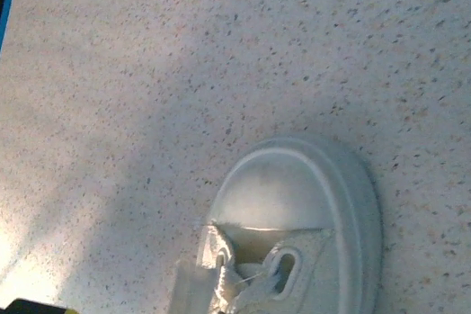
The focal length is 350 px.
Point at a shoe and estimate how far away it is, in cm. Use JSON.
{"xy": [288, 261], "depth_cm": 15.6}
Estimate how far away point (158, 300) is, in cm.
27.6
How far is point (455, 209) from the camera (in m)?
0.164
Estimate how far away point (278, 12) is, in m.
0.232
